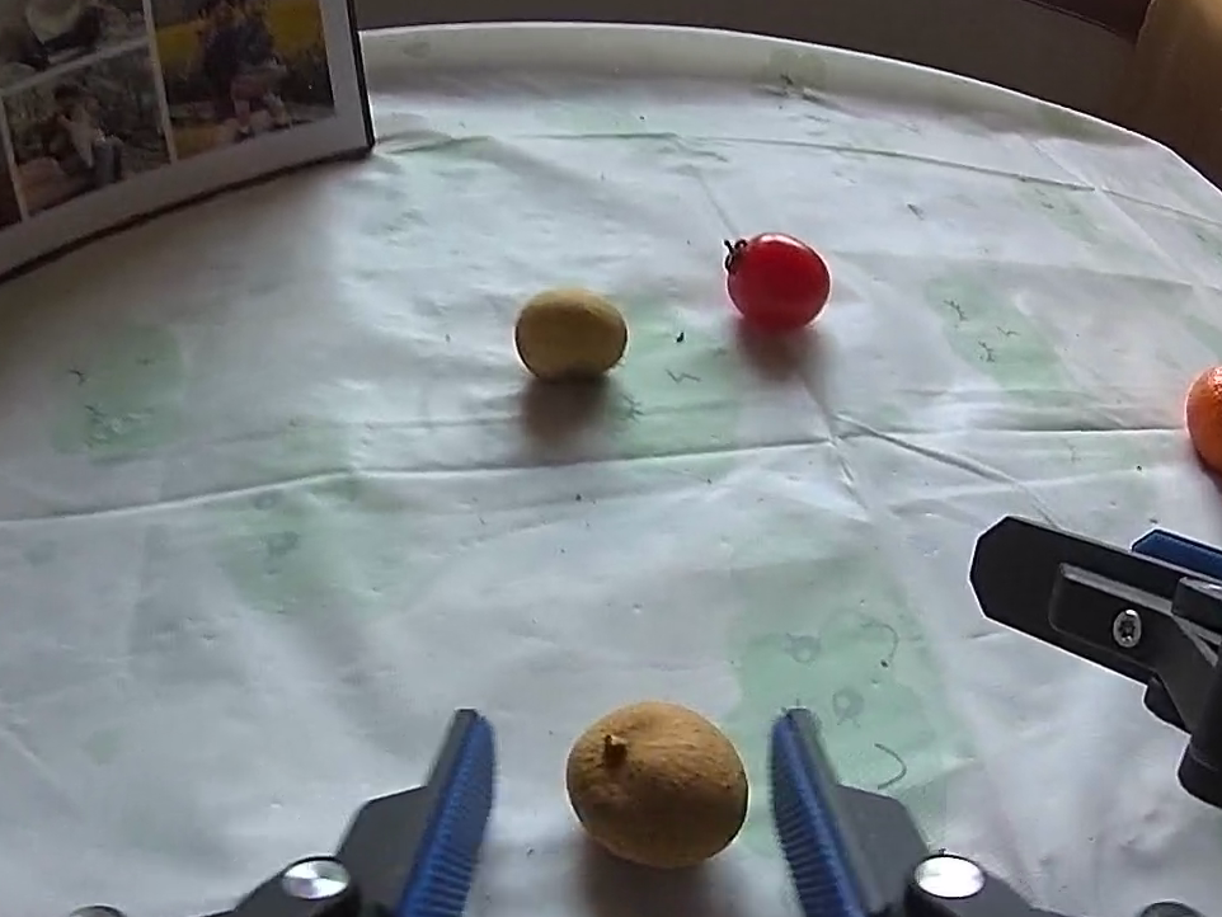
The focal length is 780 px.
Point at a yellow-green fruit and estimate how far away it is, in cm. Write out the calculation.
Location: (658, 784)
Edge pixels: (600, 843), (716, 728)
Apparent size = sqrt((716 - 600)^2 + (843 - 728)^2) = 163 px
Physical size ≈ 2.5 cm
Distance from the camera = focal length * physical size / apparent size = 780 * 2.5 / 163 = 12.0 cm
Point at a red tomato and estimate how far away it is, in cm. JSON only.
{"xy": [778, 280], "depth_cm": 20.7}
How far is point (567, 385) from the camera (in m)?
0.197
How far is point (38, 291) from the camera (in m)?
0.214
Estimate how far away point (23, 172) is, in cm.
20.5
